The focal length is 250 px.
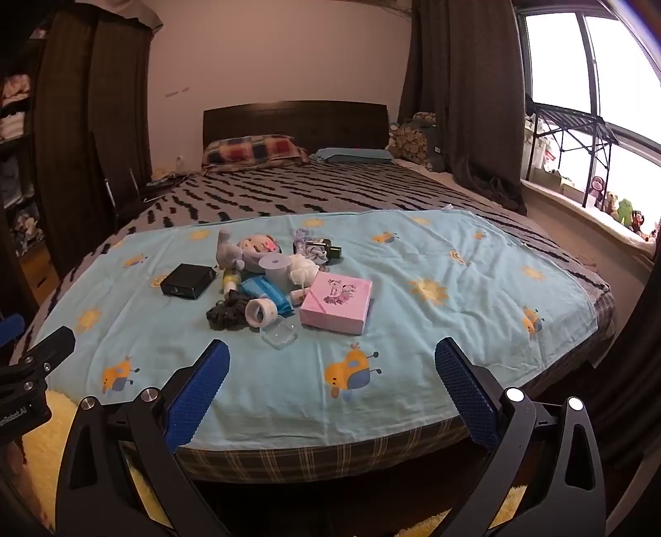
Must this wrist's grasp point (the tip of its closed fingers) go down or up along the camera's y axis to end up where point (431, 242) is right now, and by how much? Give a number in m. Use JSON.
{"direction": "up", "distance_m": 0.101}

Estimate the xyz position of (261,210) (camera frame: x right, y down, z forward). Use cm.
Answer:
(-20.4, -18.5, 72.5)

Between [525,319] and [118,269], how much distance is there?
2.559 ft

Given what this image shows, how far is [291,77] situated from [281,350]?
206.1cm

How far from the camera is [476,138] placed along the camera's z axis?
1.06 metres

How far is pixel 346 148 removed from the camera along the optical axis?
158.1 cm

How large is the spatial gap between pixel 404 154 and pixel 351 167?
0.58m

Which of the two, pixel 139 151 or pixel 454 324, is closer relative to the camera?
pixel 454 324

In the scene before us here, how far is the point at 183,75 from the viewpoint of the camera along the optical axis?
1.33 metres

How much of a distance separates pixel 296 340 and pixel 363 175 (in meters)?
1.16

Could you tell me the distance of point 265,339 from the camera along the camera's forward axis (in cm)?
27.7

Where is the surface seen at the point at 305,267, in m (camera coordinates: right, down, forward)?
(-0.034, -0.007, 0.361)

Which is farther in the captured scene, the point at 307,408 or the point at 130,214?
the point at 130,214

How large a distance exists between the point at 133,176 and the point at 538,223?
101.38 inches

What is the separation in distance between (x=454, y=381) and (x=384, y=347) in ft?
0.61

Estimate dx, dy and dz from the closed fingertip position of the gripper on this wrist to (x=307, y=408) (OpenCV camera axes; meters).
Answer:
(-0.022, 0.095, 0.091)

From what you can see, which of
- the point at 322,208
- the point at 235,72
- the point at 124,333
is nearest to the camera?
the point at 124,333

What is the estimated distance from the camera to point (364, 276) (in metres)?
0.39

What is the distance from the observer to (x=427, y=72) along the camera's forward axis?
1.41m

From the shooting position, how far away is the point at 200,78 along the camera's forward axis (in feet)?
4.55

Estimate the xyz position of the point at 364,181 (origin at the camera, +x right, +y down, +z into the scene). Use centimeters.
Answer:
(15.8, -40.9, 109.8)

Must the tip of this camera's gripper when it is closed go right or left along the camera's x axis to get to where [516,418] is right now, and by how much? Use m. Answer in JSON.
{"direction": "right", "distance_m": 0.053}

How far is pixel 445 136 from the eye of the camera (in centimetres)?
134.7

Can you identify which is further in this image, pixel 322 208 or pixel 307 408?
pixel 322 208

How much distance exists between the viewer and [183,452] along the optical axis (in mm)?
195

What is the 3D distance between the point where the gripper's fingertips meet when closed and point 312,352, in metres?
0.15

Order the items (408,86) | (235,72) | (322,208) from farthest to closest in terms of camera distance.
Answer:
(408,86)
(235,72)
(322,208)
